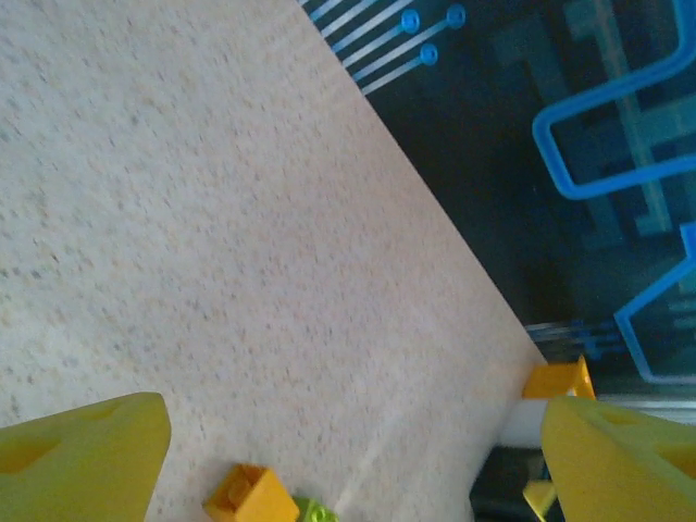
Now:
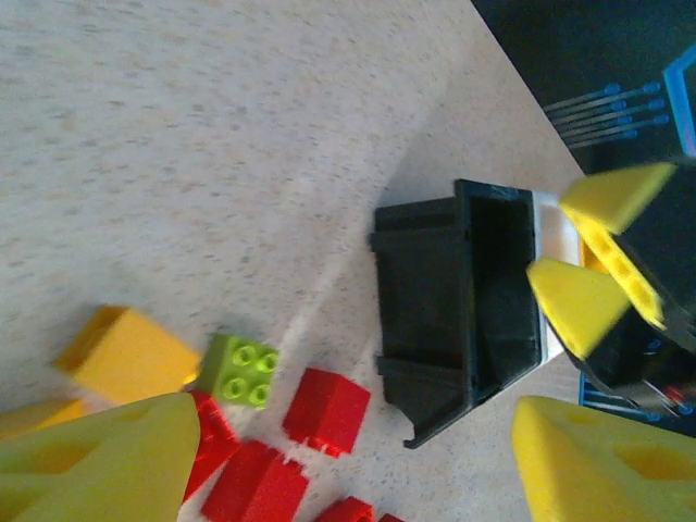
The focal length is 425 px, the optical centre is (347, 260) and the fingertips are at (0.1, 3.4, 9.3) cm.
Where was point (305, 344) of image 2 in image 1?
[348, 514]
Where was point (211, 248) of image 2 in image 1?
[301, 428]
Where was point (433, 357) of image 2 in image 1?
out of view
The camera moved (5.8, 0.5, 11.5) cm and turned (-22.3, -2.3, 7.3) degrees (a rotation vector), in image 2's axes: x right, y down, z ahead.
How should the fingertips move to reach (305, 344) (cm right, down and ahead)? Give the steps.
Match in image 1: (348, 514)
Lens distortion: small
Corrected for the turn = (348, 514) rotated by (22.3, 2.3, -7.3) degrees = (382, 322)
Disparity in x = 382 - 305 = 77 px
Pixels from centre = 382 - 347 = 35 px
Depth = (focal length * move right - pixels from centre * move ahead) / disparity = (425 * 5.8 - 35 * 11.5) / 77 = (2465 - 402.5) / 77 = 2062.5 / 77 = 26.8 cm
Right of the camera = (x - centre x) * depth / focal length = (305 - 347) * 26.8 / 425 = -2.6 cm
Down from the camera = (y - centre y) * depth / focal length = (344 - 260) * 26.8 / 425 = 5.3 cm
From the fingertips = (right, down, depth) - fingertips = (-2.6, 5.3, 26.8) - (0.1, 3.4, 9.3) = (-2.7, 1.9, 17.5) cm
Would the fingertips close on that exact spot? no
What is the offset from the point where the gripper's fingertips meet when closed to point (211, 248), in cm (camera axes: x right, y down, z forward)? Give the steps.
Match in image 1: (301, 428)
Lens distortion: small
Corrected for the turn = (301, 428) rotated by (22.3, 2.3, -7.3) degrees = (331, 258)
Disparity in x = 331 - 211 = 120 px
Pixels from centre = 331 - 347 = -16 px
Depth = (focal length * move right - pixels from centre * move ahead) / disparity = (425 * 5.8 - (-16) * 11.5) / 120 = (2465 - (-184)) / 120 = 2649 / 120 = 22.1 cm
Right of the camera = (x - centre x) * depth / focal length = (211 - 347) * 22.1 / 425 = -7.1 cm
Down from the camera = (y - centre y) * depth / focal length = (248 - 260) * 22.1 / 425 = -0.6 cm
From the fingertips = (right, down, depth) - fingertips = (-7.1, -0.6, 22.1) - (0.1, 3.4, 9.3) = (-7.2, -4.0, 12.8) cm
Would the fingertips close on that exact spot? no
